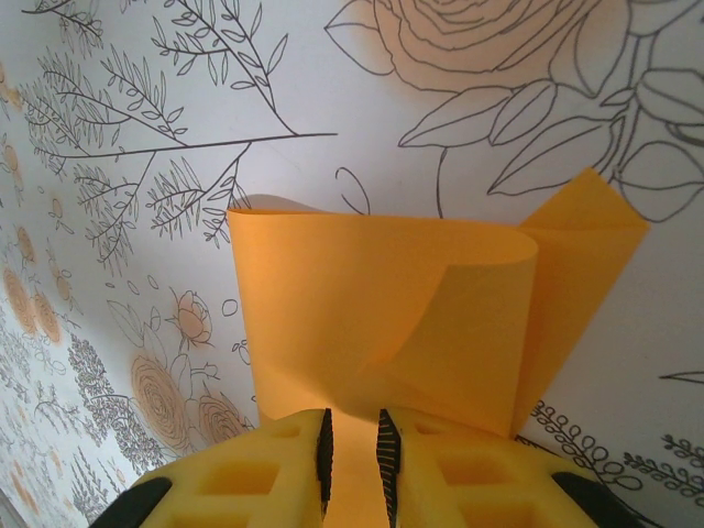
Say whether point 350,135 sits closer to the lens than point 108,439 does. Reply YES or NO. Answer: YES.
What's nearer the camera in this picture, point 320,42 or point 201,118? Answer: Point 320,42.
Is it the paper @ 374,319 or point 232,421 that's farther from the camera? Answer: Point 232,421.
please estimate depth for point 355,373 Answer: 9.7 cm.
